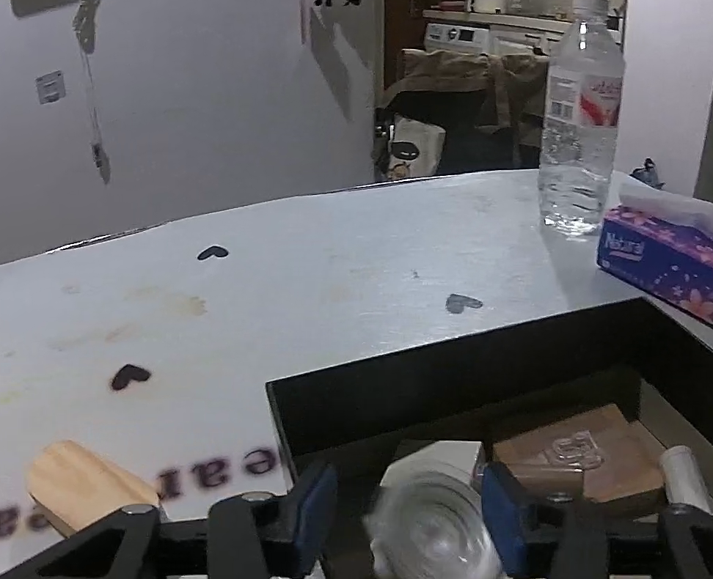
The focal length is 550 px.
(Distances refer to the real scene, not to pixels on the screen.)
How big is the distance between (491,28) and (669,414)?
8.367 ft

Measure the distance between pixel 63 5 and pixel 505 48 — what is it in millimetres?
2001

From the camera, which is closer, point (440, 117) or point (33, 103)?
point (33, 103)

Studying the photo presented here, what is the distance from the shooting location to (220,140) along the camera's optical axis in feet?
3.484

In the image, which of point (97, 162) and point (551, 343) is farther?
point (97, 162)

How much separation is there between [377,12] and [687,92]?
1.068 meters

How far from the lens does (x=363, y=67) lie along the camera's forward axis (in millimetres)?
1095

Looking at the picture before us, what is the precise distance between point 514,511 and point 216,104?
106.3 cm

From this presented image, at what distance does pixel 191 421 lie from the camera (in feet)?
0.957

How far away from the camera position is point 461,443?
0.755 ft

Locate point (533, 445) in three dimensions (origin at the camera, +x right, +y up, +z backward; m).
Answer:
(0.082, -0.072, -0.240)

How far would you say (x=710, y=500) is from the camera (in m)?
0.199

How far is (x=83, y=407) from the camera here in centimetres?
30.2

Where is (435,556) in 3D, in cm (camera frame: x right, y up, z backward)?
(2.6, -9.3, -17.4)

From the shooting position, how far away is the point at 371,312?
380mm

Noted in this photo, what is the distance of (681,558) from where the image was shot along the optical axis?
0.067 meters

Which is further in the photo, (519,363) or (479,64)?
(479,64)
